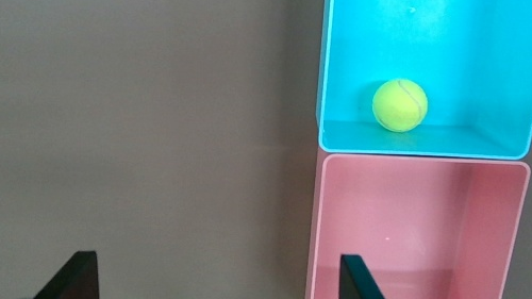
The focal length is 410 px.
Operator: Is the tennis ball's width under 3 cm? True or false?
Robot: False.
Operator: Where along the depth axis is the pink bin, counting from the camera? No need to be exact.
Robot: About 60 cm.
